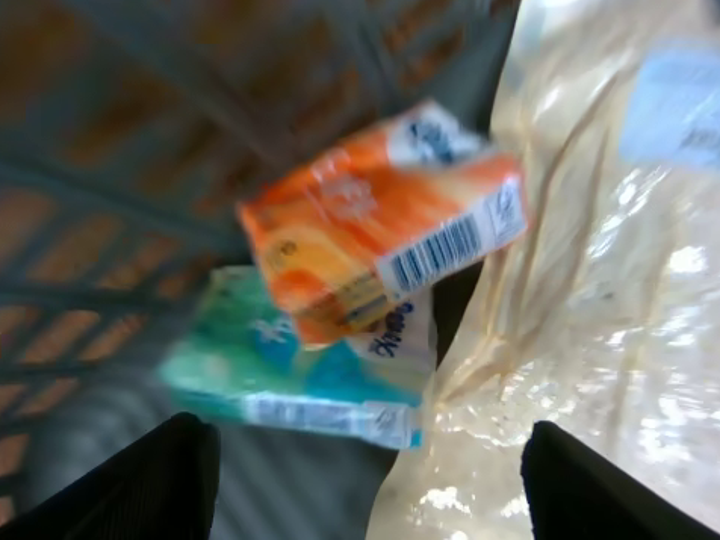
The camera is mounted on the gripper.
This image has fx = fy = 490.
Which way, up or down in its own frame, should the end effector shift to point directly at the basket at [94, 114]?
Go up.
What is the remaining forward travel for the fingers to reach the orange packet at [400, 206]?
Still 5.4 cm.
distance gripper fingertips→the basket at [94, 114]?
It's 8.2 cm.
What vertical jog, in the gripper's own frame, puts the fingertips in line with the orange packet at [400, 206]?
Estimate: 3.0 cm up.
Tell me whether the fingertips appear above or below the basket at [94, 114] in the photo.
The fingertips appear below the basket at [94, 114] in the photo.
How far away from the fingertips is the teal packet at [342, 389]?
I estimate 3.6 cm.
